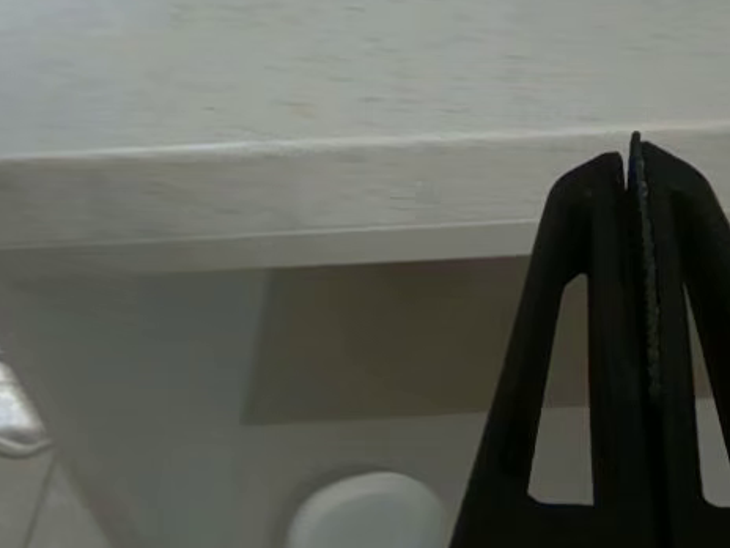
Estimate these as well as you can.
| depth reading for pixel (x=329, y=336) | 0.770 meters. |
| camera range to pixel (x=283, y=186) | 0.357 meters. |
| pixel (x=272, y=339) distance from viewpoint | 0.773 meters. |
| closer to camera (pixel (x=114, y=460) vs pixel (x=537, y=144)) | Pixel (x=537, y=144). |
